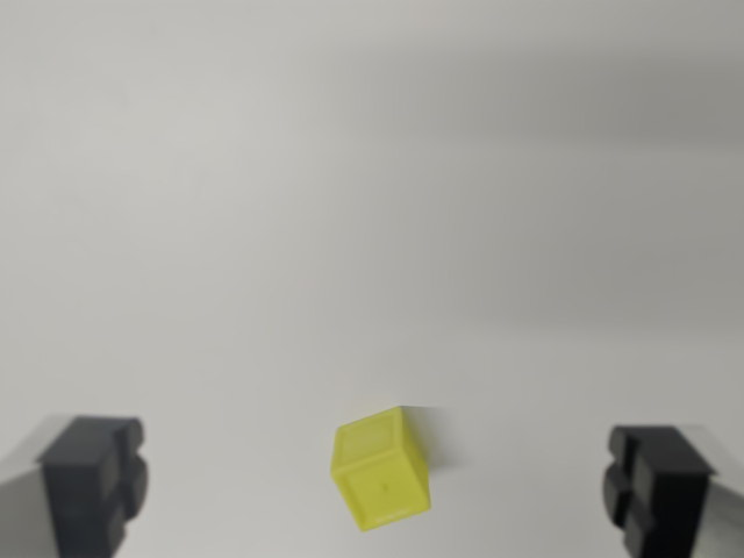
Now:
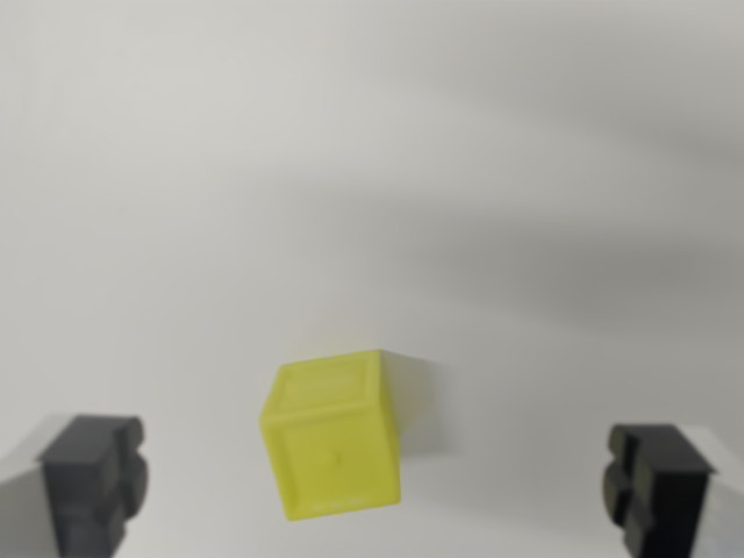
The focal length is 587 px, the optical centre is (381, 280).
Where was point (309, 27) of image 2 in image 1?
[312, 217]
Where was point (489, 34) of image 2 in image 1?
[427, 198]
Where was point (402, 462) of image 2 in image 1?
[431, 477]
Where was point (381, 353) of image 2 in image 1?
[402, 409]
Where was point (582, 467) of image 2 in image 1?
[560, 459]
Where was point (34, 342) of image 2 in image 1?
[174, 442]
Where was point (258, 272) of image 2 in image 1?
[310, 371]
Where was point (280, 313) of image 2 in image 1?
[330, 394]
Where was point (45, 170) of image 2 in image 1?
[164, 335]
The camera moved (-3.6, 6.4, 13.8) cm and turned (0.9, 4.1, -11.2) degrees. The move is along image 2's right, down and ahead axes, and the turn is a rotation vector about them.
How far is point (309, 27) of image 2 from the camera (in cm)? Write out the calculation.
Match in image 1: (312, 217)
Lens distortion: small
Corrected for the turn = (312, 217) rotated by (-0.9, -4.1, 11.2) degrees = (282, 209)
Parallax in y = 209 - 27 = 182 px
Pixels from centre = 209 - 280 = -71 px
Depth = (focal length * move down - pixels from centre * move ahead) / parallax = (587 * 6.4 - (-71) * 13.8) / 182 = (3756.8 - (-979.8)) / 182 = 4736.6 / 182 = 26.0 cm
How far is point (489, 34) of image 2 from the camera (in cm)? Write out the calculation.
Match in image 1: (427, 198)
Lens distortion: small
Corrected for the turn = (427, 198) rotated by (-0.9, -4.1, 11.2) degrees = (399, 214)
Parallax in y = 214 - 34 = 180 px
Pixels from centre = 214 - 280 = -66 px
Depth = (focal length * move down - pixels from centre * move ahead) / parallax = (587 * 6.4 - (-66) * 13.8) / 180 = (3756.8 - (-910.8)) / 180 = 4667.6 / 180 = 25.9 cm
